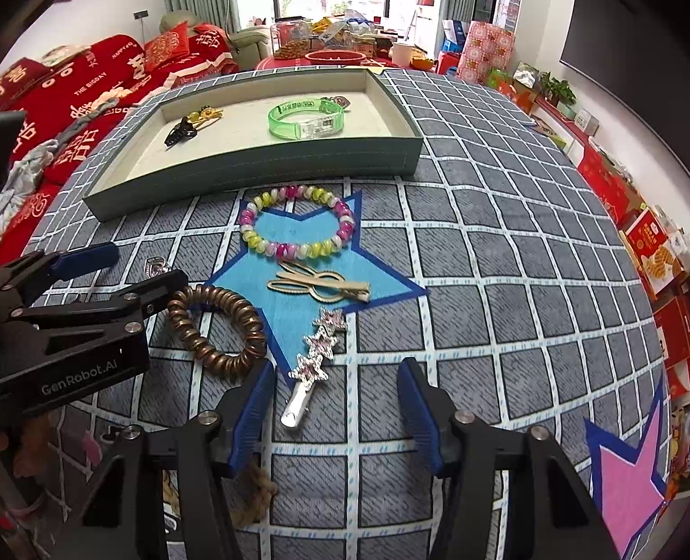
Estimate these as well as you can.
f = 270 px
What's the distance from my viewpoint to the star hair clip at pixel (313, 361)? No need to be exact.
118 millimeters, roughly.

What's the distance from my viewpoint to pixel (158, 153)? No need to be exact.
226 millimeters, roughly.

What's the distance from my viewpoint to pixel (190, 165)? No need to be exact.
158 millimeters, roughly.

